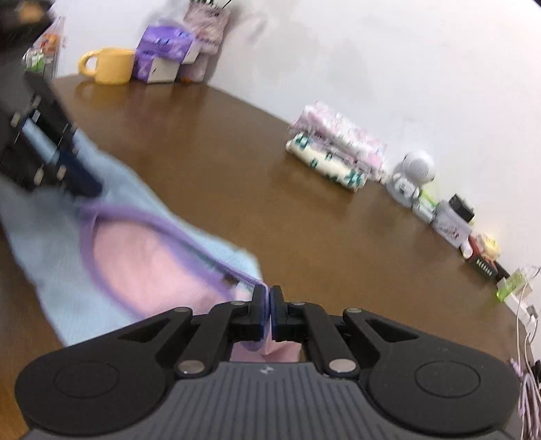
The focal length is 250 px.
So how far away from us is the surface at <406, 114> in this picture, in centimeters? The depth is 53.4 centimeters.
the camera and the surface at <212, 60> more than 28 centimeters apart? yes
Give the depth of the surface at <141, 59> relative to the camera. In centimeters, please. 48.3 centimeters from the camera.
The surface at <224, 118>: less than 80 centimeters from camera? yes
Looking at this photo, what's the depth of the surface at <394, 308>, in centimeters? Around 26.3 centimeters.
